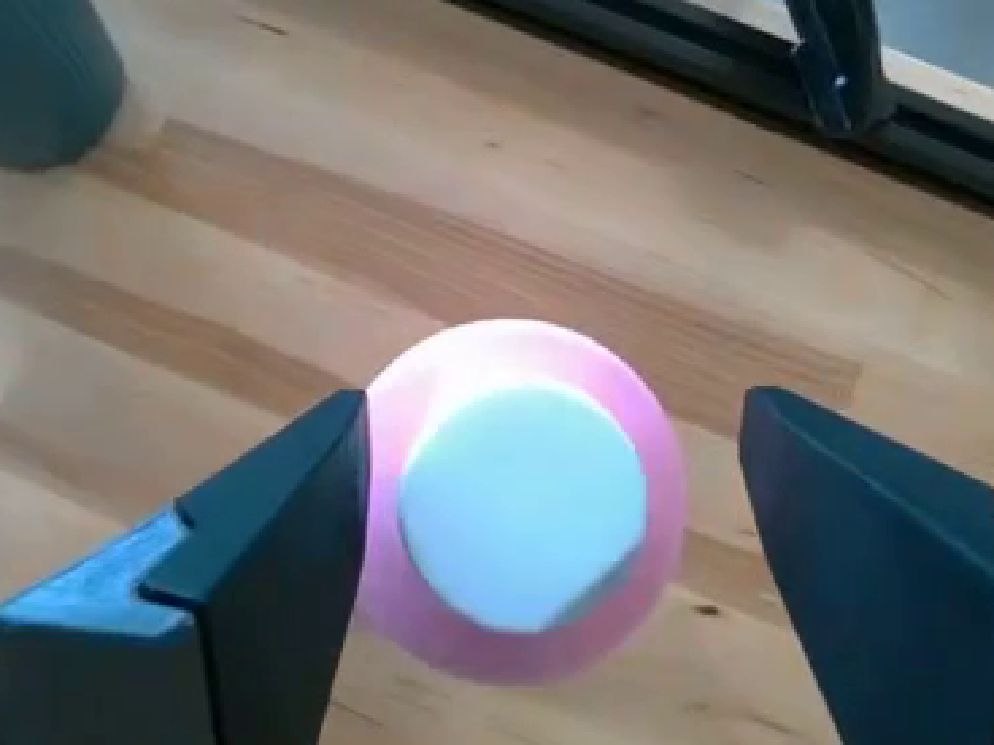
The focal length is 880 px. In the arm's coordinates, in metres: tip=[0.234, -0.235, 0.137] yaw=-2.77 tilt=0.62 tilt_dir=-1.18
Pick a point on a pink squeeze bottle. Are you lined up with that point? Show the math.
Pink squeeze bottle: at (514, 492)
Going straight down, the gripper lands at: (574, 417)
Error right in the image ≈ -0.008 m
Error up in the image ≈ -0.009 m
Image right, in the arm's axes = (cos(yaw), sin(yaw)) = (cos(-2.77), sin(-2.77)) = (-0.932, -0.363)
Image up, in the arm's axes = (-sin(yaw), cos(yaw)) = (0.363, -0.932)
Move = error right × image right + error up × image up = -0.008 × (-0.932, -0.363) + (-0.009) × (0.363, -0.932) = (0.004, 0.011) m
New position = tip + move = (0.234, -0.235) + (0.004, 0.011) = (0.238, -0.224) m
Length of the move = √(0.004² + 0.011²) = 0.012 m
Lined up (within 0.02 m)? 0.012 < 0.02, so yes
